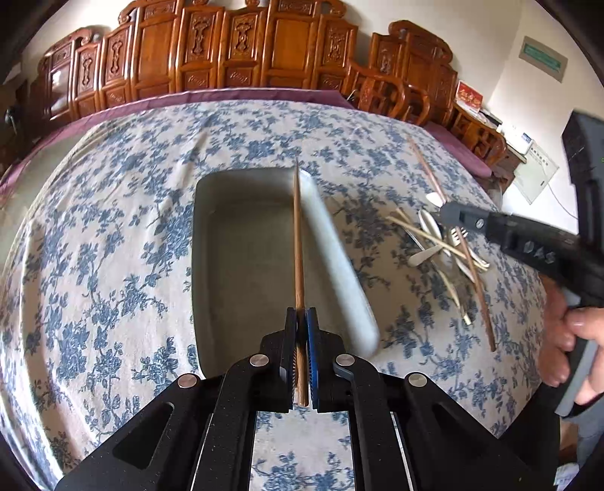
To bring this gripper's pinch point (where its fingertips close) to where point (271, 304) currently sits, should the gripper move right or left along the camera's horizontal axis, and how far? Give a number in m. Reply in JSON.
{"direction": "left", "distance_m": 0.027}

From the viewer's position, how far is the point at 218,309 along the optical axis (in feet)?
0.635

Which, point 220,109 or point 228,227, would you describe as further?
point 220,109

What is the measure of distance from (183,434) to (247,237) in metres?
0.212

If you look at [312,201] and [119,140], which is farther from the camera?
[119,140]

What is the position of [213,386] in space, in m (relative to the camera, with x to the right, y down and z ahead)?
(-0.032, 0.047, 0.070)

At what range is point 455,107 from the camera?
3.511ft

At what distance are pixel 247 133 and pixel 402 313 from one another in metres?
0.389

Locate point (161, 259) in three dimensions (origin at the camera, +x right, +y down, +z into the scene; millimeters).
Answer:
(-147, 3, 210)

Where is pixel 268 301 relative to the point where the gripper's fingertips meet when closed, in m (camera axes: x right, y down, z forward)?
(-0.030, 0.006, 0.077)

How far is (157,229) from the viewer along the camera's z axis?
227 mm

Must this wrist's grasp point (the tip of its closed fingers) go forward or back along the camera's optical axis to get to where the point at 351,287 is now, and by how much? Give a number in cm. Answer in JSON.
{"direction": "forward", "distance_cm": 4.9}

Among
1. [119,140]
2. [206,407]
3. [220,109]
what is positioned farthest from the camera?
[220,109]

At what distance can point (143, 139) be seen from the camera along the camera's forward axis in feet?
1.106

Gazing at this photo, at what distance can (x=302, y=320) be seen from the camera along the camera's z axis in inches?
4.60

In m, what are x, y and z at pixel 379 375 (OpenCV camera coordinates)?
(0.027, 0.041, 0.069)

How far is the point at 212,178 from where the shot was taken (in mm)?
219

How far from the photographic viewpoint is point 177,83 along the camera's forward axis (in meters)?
0.797

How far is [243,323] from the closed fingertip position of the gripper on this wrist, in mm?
82

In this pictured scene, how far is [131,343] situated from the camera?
0.157 meters

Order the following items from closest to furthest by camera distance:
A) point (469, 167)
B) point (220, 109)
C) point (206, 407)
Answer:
point (206, 407)
point (220, 109)
point (469, 167)

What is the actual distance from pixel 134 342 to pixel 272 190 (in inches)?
8.50

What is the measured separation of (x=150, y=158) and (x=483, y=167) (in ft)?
4.494

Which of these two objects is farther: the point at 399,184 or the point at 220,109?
the point at 220,109

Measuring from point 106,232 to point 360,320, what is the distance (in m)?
0.303

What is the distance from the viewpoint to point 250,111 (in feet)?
1.481

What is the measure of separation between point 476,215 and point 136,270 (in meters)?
0.306
